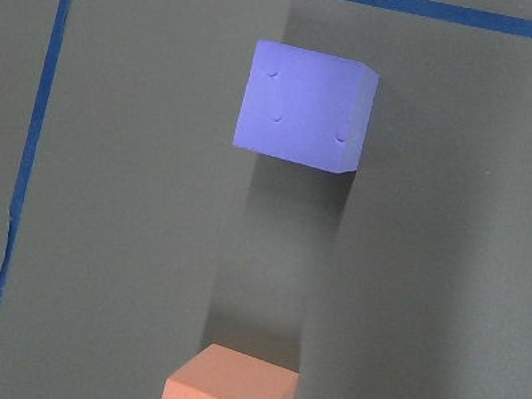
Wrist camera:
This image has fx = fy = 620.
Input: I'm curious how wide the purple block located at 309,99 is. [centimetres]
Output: Somewhere near 7.3 cm.
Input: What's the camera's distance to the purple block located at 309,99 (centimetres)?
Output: Roughly 33.0 cm from the viewpoint.
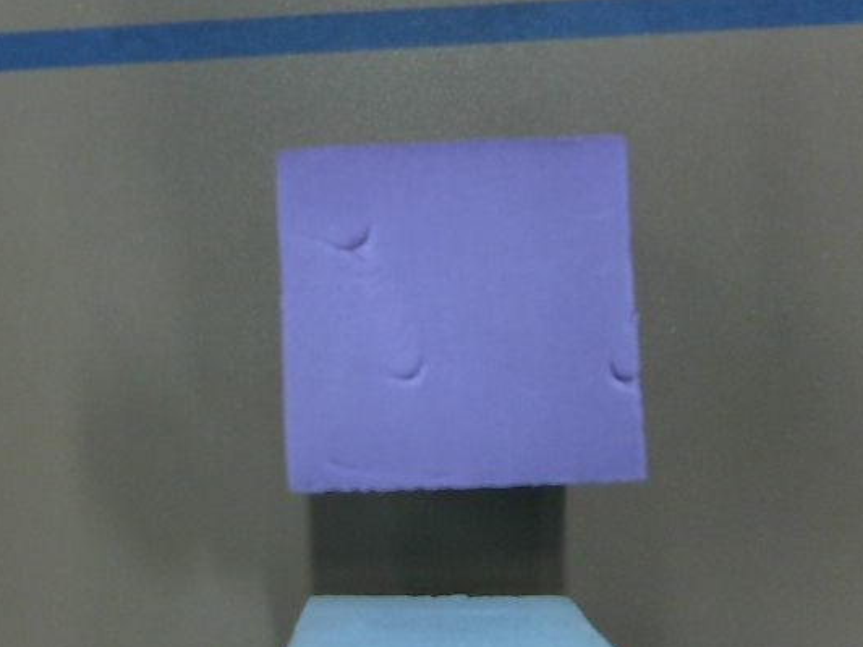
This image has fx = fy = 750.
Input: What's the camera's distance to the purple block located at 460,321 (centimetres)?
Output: Roughly 12.8 cm from the viewpoint.
